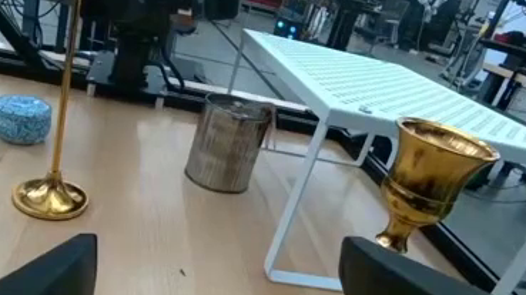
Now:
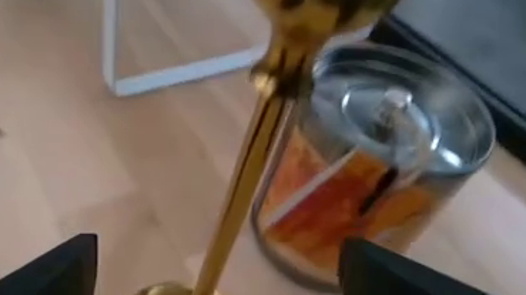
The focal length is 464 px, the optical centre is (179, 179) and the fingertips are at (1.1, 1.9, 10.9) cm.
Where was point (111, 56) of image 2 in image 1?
[275, 253]
